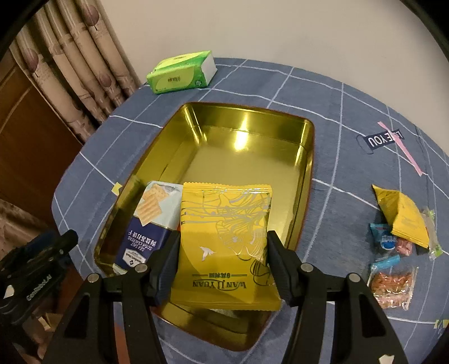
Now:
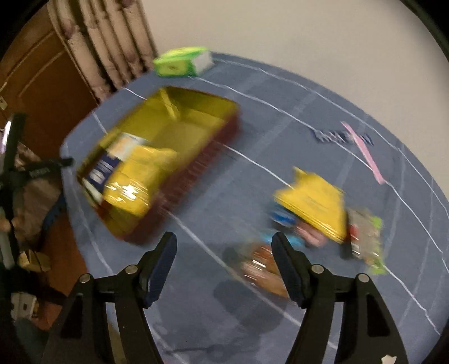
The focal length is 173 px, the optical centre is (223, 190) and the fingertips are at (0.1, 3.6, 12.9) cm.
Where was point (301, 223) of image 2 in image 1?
[399, 241]
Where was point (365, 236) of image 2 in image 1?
[431, 231]
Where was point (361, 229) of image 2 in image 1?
[428, 227]
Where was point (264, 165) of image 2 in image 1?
[345, 189]
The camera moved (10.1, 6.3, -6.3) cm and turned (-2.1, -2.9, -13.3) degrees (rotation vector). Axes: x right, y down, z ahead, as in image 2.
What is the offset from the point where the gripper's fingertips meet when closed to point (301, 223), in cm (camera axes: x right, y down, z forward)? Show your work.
Match in image 1: (399, 241)
Lens distortion: too large to triangulate
Depth by eye ≈ 16.7 cm
Right of the camera ≈ 8.1 cm
Down from the camera ≈ 3.5 cm
Offset = (right, down, depth) - fingertips = (8.1, 3.5, 16.7) - (0.1, 3.6, 12.9) = (8.0, -0.1, 3.8) cm
Between the fingers? no
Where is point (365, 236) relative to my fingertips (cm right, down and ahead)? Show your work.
Match in image 1: (431, 231)
Lens distortion: too large to triangulate
Depth by eye ≈ 14.4 cm
Right of the camera ≈ 16.2 cm
Down from the camera ≈ 5.3 cm
Offset = (right, down, depth) - fingertips = (16.2, 5.3, 14.4) - (0.1, 3.6, 12.9) = (16.1, 1.7, 1.5) cm
Between the fingers? no
